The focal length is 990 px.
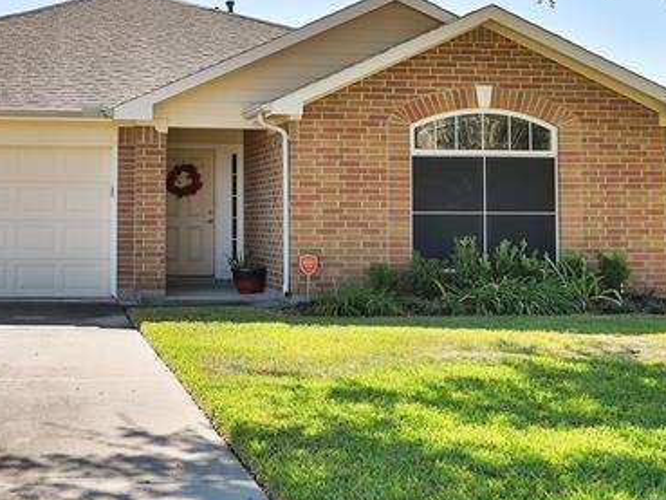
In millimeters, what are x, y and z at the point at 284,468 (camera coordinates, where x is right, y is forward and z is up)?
(-259, 5008, -1063)

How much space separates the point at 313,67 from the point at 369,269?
3118 mm

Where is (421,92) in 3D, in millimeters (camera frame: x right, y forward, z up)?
(1130, 13193, 2087)

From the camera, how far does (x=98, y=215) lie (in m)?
13.4

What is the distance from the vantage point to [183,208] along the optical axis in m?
16.1

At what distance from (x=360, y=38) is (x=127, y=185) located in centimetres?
404

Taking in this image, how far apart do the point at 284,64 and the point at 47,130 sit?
3.45m

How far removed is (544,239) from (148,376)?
7.53 m

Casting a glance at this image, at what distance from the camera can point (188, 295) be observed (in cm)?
1399

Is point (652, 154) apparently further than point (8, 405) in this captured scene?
Yes

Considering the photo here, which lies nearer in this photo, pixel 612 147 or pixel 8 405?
pixel 8 405

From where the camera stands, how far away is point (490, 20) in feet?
43.2

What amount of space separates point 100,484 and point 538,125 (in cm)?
1013

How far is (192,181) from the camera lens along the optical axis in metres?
15.9

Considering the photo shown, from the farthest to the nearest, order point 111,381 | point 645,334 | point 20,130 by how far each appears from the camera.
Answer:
1. point 20,130
2. point 645,334
3. point 111,381

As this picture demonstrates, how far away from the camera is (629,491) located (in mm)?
4855

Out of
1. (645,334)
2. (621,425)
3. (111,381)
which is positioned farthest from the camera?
(645,334)

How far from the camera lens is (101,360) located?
27.6 feet

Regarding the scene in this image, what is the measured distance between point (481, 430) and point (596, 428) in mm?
719

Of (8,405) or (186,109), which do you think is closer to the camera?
(8,405)

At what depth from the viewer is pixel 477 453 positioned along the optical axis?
17.7ft

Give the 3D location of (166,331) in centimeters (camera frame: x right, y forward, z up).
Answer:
(-168, 991, -81)

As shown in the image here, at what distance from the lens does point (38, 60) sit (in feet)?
47.2
